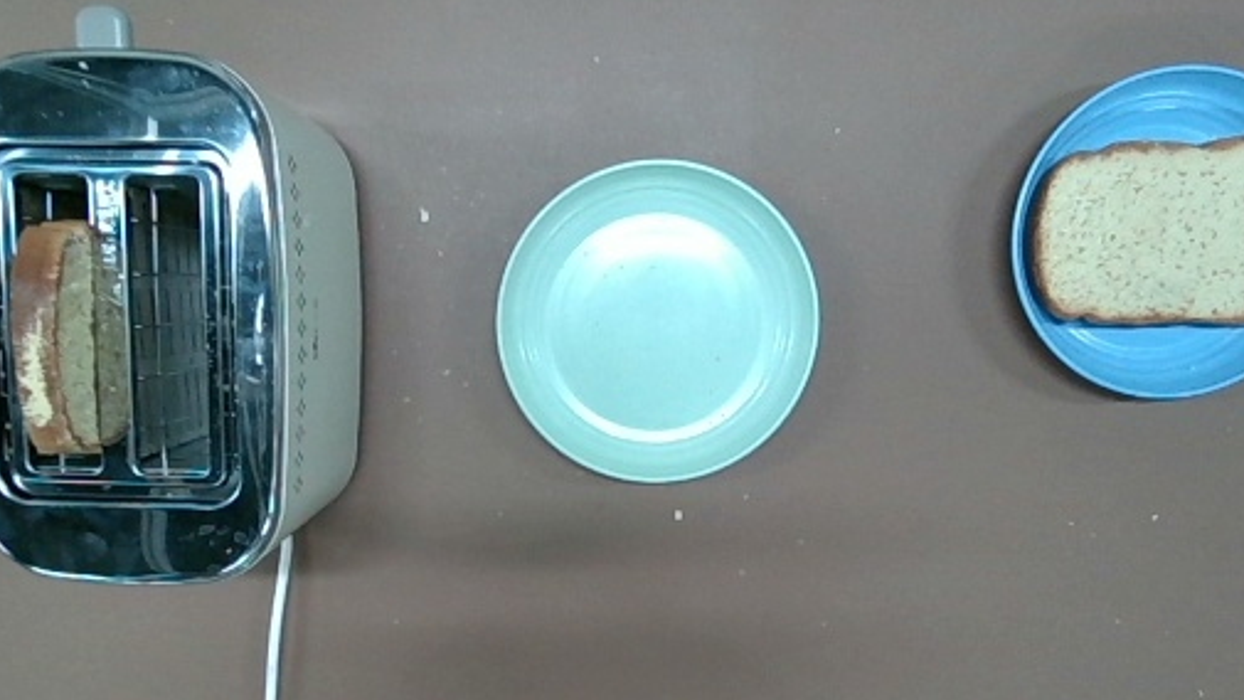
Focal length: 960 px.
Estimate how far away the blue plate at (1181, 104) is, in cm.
57.7
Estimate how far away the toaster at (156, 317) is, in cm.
44.2
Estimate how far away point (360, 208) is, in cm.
60.9
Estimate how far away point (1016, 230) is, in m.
0.583
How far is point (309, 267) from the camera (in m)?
0.484
